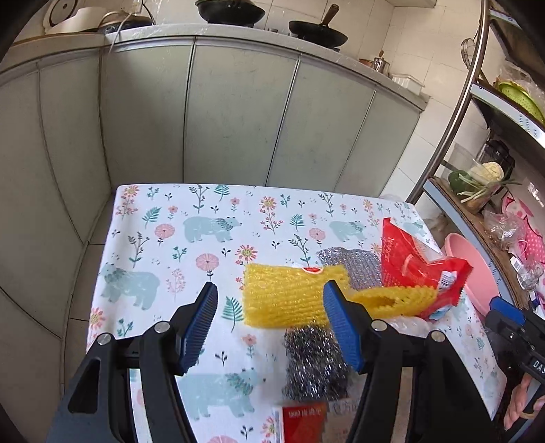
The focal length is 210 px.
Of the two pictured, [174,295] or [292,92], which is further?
[292,92]

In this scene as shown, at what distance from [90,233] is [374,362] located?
3.164ft

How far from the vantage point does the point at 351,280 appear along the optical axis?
210 mm

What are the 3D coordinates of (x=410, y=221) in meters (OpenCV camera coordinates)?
(0.263, -0.002, 0.347)

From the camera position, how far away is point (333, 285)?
0.108 m

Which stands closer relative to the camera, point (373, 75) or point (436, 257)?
point (436, 257)

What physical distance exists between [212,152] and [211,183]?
0.517 ft

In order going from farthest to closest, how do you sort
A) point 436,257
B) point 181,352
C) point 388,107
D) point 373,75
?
point 388,107 → point 373,75 → point 436,257 → point 181,352

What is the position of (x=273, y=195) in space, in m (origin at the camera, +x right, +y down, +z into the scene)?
(0.002, -0.035, 0.281)

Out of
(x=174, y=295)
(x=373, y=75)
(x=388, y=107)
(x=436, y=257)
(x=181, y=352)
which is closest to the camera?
(x=181, y=352)

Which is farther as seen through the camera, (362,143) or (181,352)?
(362,143)

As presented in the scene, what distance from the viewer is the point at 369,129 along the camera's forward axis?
2.998ft

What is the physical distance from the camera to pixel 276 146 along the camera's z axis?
0.899 meters

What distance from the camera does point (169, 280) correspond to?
0.170 m

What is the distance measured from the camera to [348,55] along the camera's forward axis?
3.480 ft

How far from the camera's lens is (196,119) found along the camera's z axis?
0.730 metres

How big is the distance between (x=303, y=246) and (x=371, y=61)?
135.7cm

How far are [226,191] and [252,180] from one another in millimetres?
760

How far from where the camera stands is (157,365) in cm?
5.0

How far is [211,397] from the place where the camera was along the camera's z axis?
0.108 metres

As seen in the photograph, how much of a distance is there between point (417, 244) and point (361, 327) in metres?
0.171

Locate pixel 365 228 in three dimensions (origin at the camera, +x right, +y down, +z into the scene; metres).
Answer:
(0.139, 0.009, 0.297)

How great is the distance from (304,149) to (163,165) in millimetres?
638
